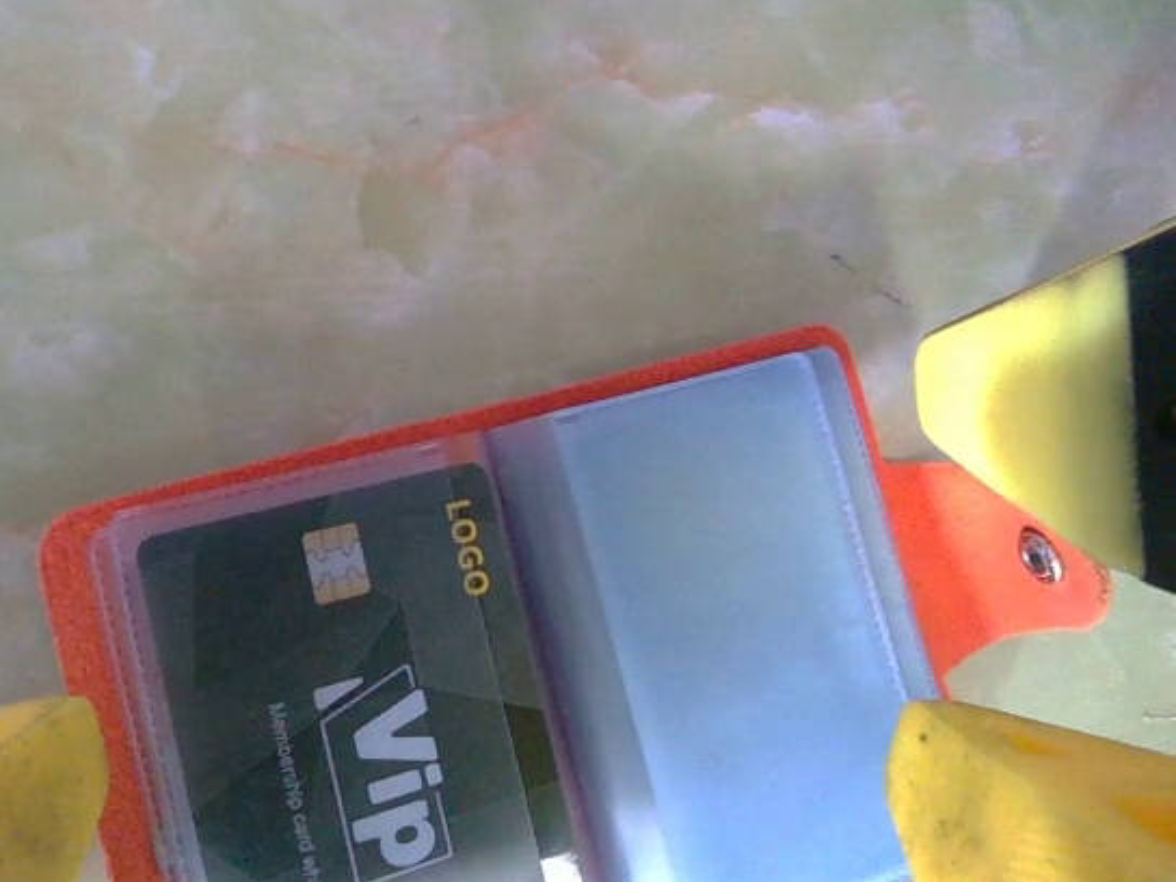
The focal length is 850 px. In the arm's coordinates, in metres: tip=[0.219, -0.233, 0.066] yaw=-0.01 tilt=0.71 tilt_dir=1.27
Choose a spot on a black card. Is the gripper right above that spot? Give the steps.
Black card: at (370, 794)
Going straight down, the gripper lands at: (437, 654)
Error right in the picture ≈ -0.010 m
Error up in the picture ≈ -0.020 m
Picture right, in the arm's axes = (cos(yaw), sin(yaw)) = (cos(-0.01), sin(-0.01)) = (1.000, -0.010)
Picture up, in the arm's axes = (-sin(yaw), cos(yaw)) = (0.010, 1.000)
Move = error right × picture right + error up × picture up = -0.010 × (1.000, -0.010) + (-0.020) × (0.010, 1.000) = (-0.010, -0.020) m
Target = tip + move = (0.219, -0.233) + (-0.010, -0.020) = (0.209, -0.253) m
Length of the move = √((-0.010)² + (-0.020)²) = 0.022 m
Lined up (within 0.02 m)? 0.022 ≥ 0.02, so no
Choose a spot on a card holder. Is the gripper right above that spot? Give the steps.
Card holder: at (669, 690)
Going straight down, the gripper lands at: (437, 654)
Error right in the picture ≈ 0.039 m
Error up in the picture ≈ -0.007 m
Picture right, in the arm's axes = (cos(yaw), sin(yaw)) = (cos(-0.01), sin(-0.01)) = (1.000, -0.010)
Picture up, in the arm's axes = (-sin(yaw), cos(yaw)) = (0.010, 1.000)
Move = error right × picture right + error up × picture up = 0.039 × (1.000, -0.010) + (-0.007) × (0.010, 1.000) = (0.039, -0.007) m
Target = tip + move = (0.219, -0.233) + (0.039, -0.007) = (0.258, -0.240) m
Length of the move = √(0.039² + (-0.007)²) = 0.040 m
Lined up (within 0.02 m)? 0.040 ≥ 0.02, so no
